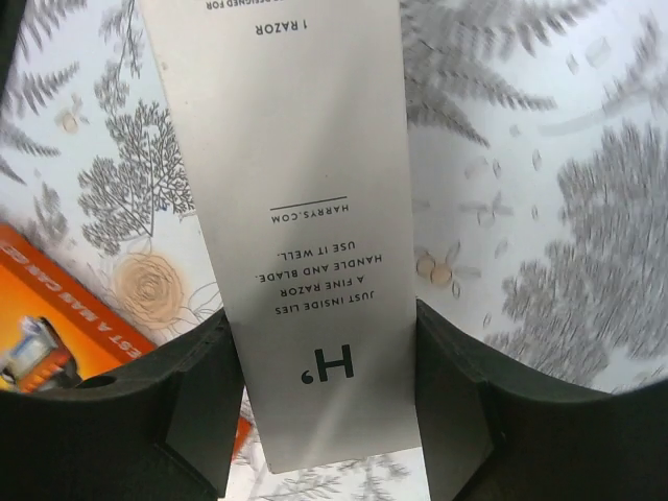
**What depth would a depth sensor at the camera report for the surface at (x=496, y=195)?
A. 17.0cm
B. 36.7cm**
A. 17.0cm

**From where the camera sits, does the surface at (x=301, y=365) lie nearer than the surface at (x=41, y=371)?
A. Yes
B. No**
A. Yes

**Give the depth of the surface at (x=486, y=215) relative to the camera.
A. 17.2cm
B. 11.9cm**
A. 17.2cm

